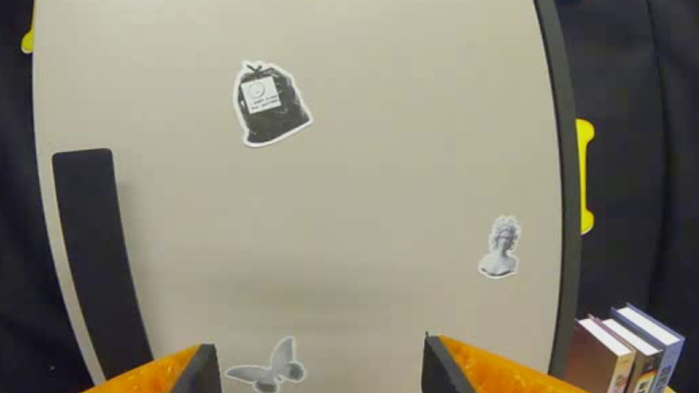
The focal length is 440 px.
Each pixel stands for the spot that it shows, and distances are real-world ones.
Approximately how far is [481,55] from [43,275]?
856 millimetres

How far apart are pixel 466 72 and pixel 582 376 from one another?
655 millimetres

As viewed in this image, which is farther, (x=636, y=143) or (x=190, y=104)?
(x=636, y=143)

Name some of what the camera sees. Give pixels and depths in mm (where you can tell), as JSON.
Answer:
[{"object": "butterfly", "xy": [267, 376]}, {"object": "cabinet door", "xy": [305, 197]}, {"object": "door stand books", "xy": [625, 351], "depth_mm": 525}, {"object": "black handle", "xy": [98, 264]}]

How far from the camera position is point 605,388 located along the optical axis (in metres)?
0.544

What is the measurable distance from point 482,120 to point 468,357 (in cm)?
24.5

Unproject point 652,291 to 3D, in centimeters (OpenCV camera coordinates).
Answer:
(98.3, 37.4, 112.2)

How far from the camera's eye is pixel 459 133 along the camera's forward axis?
32.8cm

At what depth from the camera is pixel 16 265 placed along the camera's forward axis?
26.24 inches

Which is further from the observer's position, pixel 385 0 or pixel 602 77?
pixel 602 77

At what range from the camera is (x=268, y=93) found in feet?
0.979

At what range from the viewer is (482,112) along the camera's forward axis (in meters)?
0.330

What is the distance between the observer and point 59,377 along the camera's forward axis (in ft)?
2.296

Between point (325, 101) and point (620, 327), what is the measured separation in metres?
0.671

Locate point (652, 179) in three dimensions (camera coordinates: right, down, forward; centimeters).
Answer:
(92.8, -2.8, 108.7)

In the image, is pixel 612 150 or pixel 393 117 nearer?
pixel 393 117

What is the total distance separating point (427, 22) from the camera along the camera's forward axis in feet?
1.024

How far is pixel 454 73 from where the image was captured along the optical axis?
321 mm
